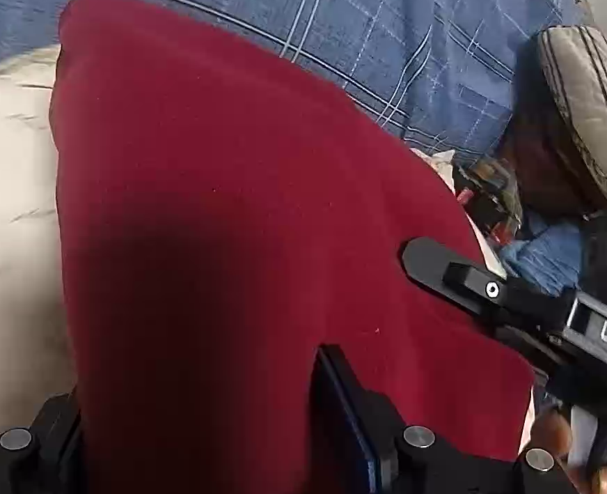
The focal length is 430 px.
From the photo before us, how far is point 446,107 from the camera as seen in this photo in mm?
524

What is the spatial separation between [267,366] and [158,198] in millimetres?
47

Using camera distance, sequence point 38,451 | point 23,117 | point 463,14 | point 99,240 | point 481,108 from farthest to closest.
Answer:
point 481,108, point 463,14, point 23,117, point 99,240, point 38,451

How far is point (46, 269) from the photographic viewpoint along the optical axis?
6.82 inches

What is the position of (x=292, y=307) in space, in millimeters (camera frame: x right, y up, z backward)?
(-3, -15, -103)

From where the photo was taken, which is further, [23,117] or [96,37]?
[23,117]

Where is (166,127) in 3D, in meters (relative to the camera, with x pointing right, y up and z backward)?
(-0.036, 0.032, -0.107)

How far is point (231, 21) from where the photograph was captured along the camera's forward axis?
0.308m

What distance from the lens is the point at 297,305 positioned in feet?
0.343

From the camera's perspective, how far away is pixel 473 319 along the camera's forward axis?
165 mm

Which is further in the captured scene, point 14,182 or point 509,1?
point 509,1

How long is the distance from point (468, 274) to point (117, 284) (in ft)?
0.416

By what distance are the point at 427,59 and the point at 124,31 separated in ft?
1.293

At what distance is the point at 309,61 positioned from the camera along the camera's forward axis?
1.224 feet

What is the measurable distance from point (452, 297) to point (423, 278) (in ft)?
0.052

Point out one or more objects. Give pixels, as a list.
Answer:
- red garment (246, 256)

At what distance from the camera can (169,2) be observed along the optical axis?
0.268 metres

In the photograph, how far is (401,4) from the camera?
1.244 feet
